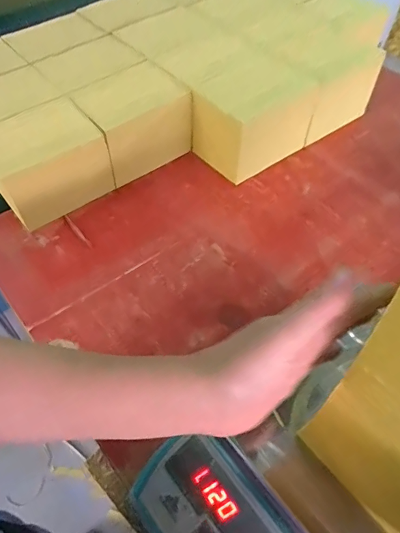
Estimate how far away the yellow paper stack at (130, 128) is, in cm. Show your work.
Edges: (104, 135), (190, 92)
True span ≈ 16.3 cm
Apparent span = sqrt((190 - 104)^2 + (135 - 92)^2) = 96 px
Focal length ≈ 410 px
Distance = focal length * true span / apparent span = 410 * 16.3 / 96 = 69.6 cm
